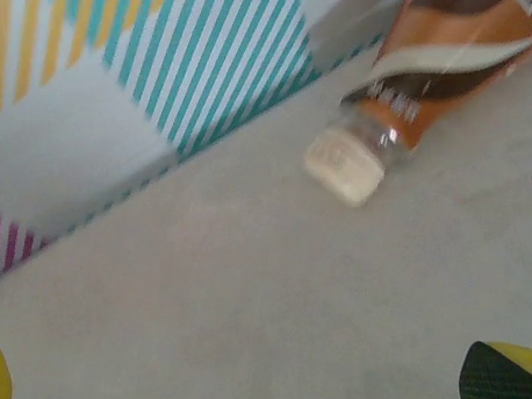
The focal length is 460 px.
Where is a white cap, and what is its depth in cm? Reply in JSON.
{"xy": [338, 159], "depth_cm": 18.2}
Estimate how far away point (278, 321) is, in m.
0.19
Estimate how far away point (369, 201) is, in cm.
20.1
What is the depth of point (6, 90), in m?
0.17
